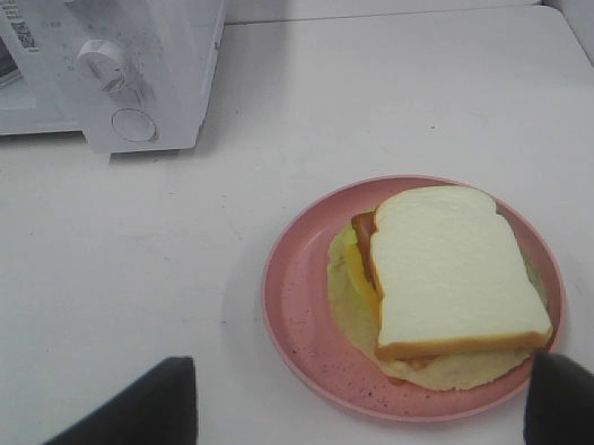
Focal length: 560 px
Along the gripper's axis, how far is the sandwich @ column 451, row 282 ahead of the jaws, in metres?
Around 0.235 m
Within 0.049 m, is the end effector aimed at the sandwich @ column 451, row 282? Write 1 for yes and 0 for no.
0
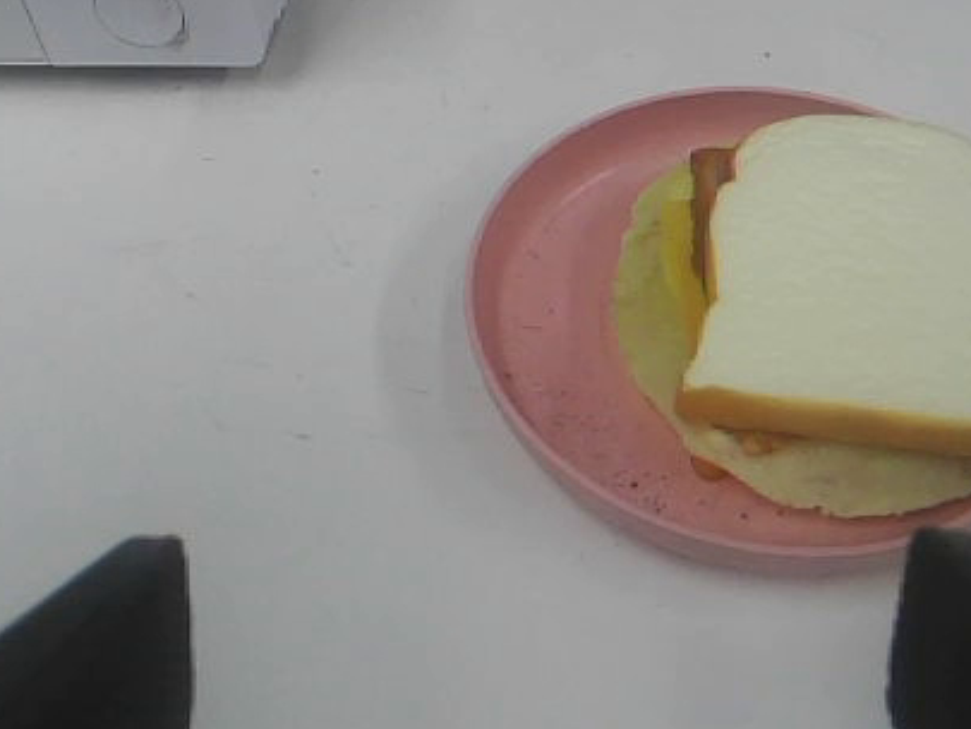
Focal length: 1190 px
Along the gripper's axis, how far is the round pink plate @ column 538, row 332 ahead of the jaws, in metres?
Around 0.309 m
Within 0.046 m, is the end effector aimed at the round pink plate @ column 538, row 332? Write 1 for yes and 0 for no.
0
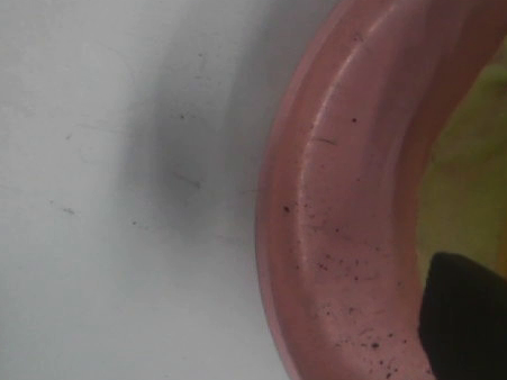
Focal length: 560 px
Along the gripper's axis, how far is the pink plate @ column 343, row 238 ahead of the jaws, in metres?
Around 0.066 m
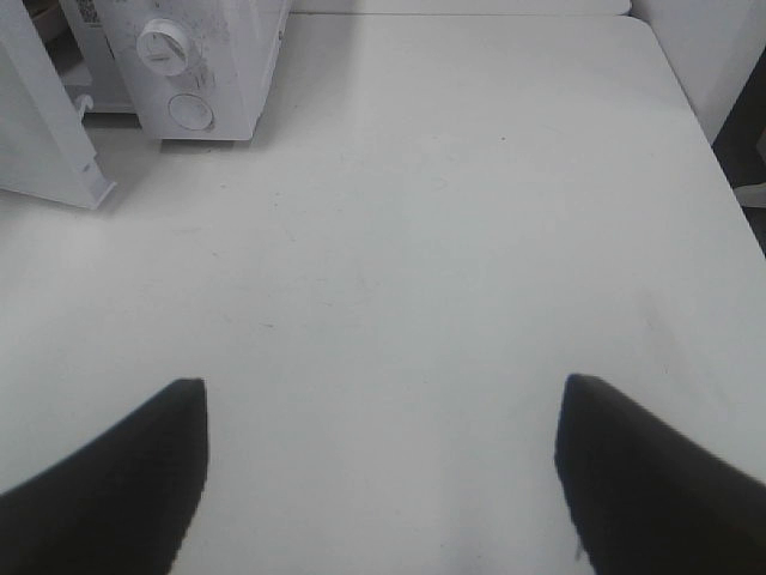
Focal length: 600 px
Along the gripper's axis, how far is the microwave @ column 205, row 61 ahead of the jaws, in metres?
Around 0.387 m
